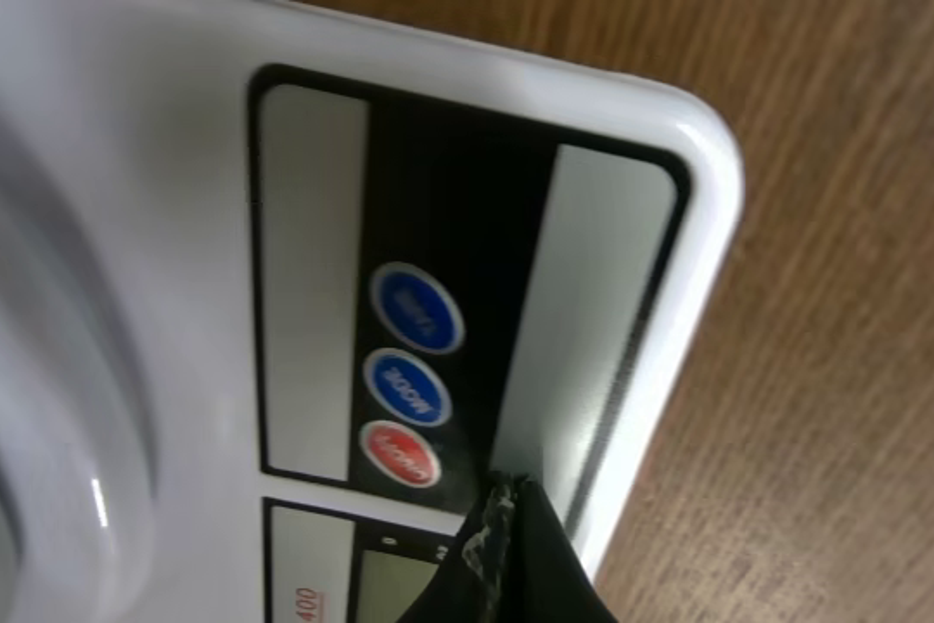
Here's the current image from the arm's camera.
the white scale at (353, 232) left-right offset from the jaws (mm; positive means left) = +22
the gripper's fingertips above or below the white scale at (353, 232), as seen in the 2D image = below
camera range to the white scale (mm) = 76
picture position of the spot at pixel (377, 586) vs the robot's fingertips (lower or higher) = lower
